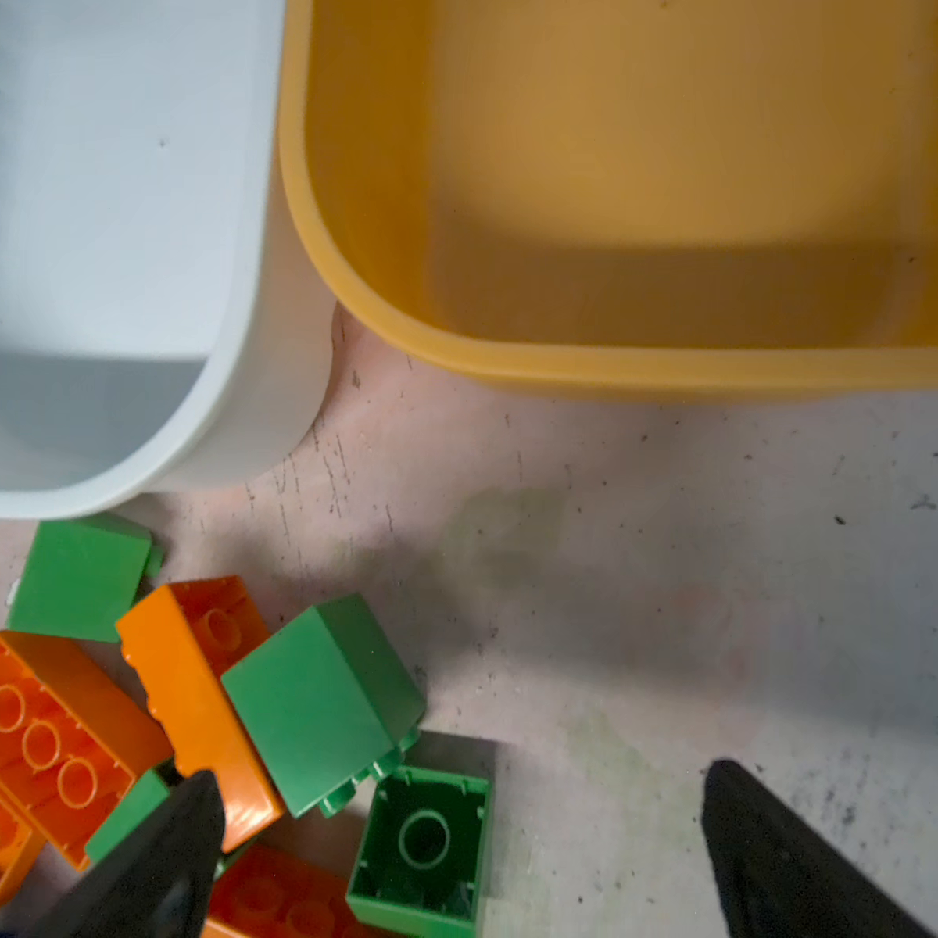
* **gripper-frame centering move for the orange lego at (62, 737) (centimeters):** left by 11.6, then down by 4.5
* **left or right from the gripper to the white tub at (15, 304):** left
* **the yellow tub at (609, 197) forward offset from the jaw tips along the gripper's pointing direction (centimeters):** 11.2
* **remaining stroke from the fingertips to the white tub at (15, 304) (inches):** 5.4
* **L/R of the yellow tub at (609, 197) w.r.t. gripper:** right
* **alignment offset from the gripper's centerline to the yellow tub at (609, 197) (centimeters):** right by 4.7, then up by 8.9
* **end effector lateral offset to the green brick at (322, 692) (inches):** left by 1.3
